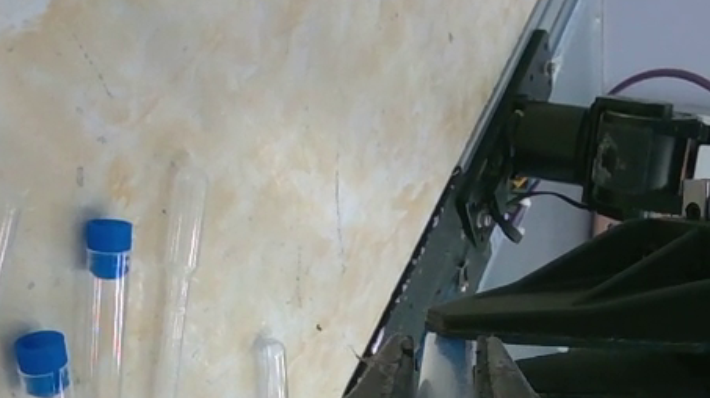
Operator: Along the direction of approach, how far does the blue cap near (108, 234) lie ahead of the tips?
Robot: The blue cap near (108, 234): 0.06m.
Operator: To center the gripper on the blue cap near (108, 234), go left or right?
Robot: Easy: left.
